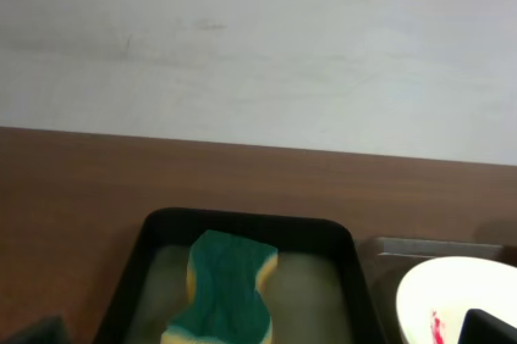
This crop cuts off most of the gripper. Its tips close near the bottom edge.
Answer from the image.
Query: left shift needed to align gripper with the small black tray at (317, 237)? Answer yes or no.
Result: no
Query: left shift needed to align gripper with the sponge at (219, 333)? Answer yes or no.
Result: yes
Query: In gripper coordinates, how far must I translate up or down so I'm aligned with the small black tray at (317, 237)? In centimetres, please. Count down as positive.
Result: 13.2
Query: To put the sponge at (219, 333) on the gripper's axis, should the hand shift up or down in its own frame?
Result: down
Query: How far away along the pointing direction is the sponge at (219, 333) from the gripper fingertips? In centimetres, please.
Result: 12.3
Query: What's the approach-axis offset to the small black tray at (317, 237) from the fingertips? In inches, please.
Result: 10.0
